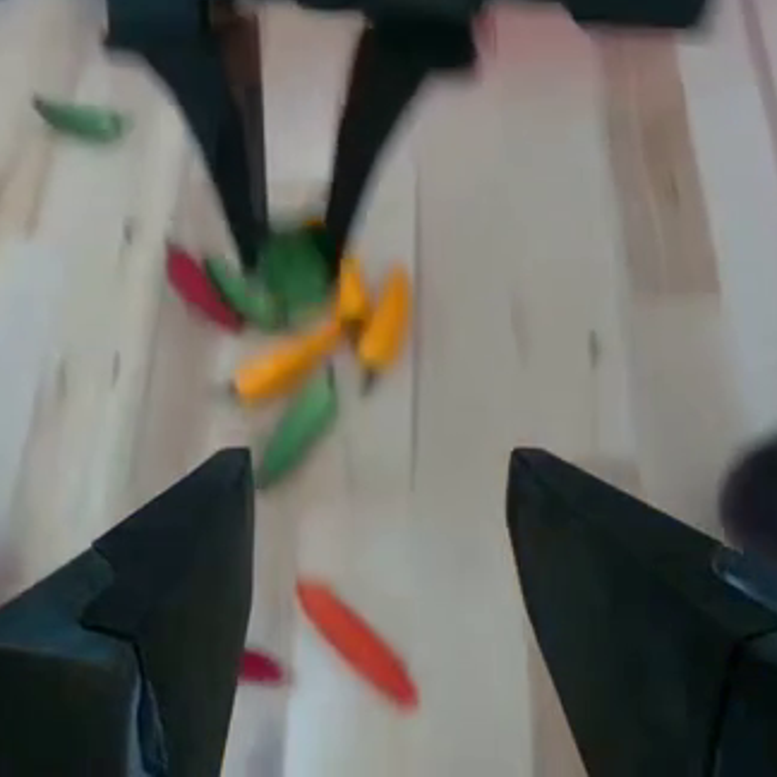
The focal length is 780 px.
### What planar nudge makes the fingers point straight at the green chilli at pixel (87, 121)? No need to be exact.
136 millimetres to the left, then 30 millimetres up

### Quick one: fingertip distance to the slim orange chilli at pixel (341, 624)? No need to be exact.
about 198 millimetres

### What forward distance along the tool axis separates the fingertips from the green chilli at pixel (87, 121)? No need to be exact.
about 355 millimetres

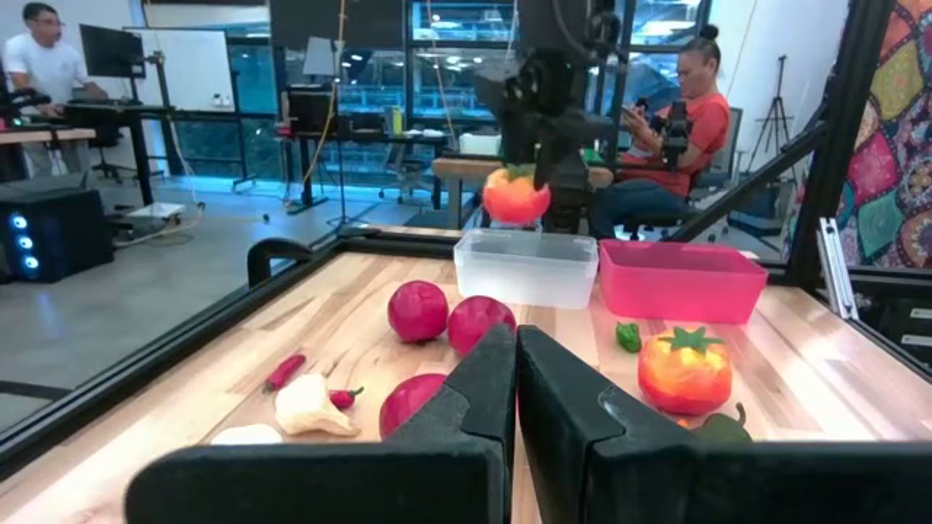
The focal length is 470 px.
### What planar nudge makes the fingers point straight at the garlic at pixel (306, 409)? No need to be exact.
134 millimetres to the left, then 165 millimetres down

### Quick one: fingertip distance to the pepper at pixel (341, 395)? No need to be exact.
about 321 millimetres

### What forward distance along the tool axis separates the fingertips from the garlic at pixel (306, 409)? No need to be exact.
about 197 millimetres

